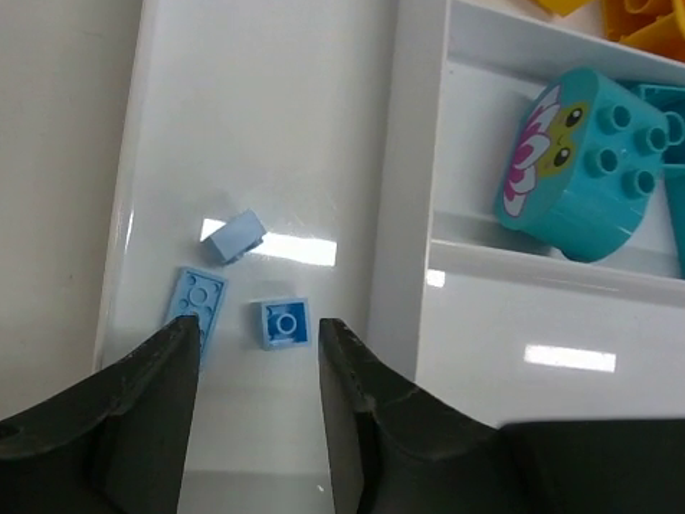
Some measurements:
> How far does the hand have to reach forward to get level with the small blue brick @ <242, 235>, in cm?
3.8 cm
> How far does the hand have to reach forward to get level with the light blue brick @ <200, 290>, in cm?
2.9 cm
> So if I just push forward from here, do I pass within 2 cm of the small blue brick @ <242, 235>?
yes
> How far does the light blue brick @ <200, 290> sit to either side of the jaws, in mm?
left by 23 mm
